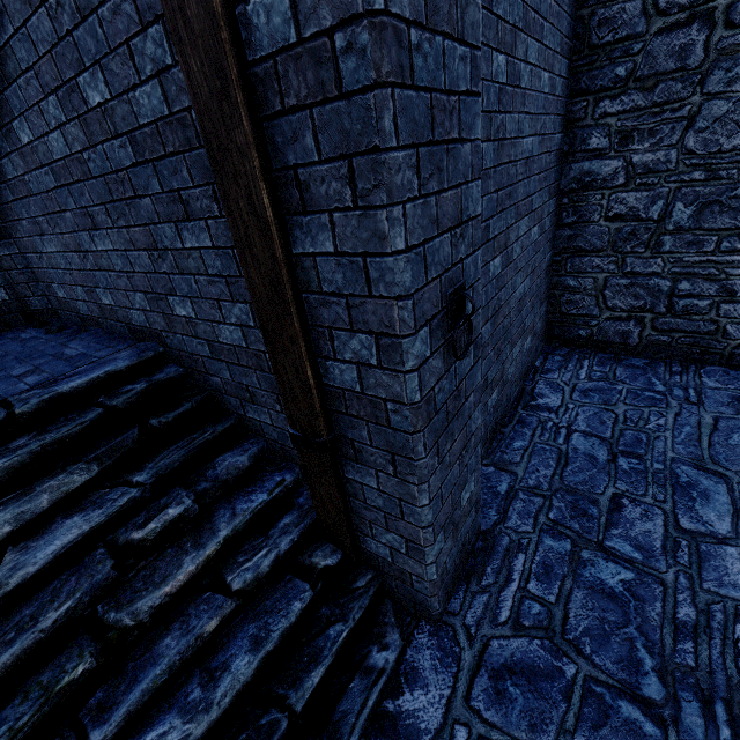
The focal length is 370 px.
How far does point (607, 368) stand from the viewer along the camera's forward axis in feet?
18.4

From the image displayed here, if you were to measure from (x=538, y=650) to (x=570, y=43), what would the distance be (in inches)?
248

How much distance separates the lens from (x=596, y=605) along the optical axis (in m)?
2.82

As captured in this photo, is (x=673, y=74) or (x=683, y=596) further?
(x=673, y=74)

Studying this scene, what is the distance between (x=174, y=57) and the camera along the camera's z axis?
1.93m

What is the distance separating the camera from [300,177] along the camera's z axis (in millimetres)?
1600

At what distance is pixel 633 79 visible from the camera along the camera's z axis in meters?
4.42

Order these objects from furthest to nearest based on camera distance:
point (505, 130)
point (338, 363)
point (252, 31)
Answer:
1. point (505, 130)
2. point (338, 363)
3. point (252, 31)

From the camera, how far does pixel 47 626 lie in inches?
85.9

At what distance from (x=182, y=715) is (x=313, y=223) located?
9.09 ft

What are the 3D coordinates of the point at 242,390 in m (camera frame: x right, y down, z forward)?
(-1.11, 0.18, 3.21)

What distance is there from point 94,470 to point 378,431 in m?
2.30

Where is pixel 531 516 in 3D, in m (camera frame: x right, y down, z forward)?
(1.56, 1.41, 3.57)

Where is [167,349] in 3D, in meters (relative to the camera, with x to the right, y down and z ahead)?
(-2.02, -0.20, 3.69)

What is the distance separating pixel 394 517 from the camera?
2438 millimetres

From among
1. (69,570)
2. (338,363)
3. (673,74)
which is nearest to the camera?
(338,363)

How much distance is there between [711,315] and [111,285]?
737cm

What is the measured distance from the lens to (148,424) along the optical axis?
10.5ft

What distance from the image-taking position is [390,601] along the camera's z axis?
301 centimetres

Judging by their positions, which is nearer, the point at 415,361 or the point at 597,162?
the point at 415,361

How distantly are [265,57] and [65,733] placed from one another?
3444mm

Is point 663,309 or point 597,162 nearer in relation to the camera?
point 597,162

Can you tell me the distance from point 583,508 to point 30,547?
4430 mm
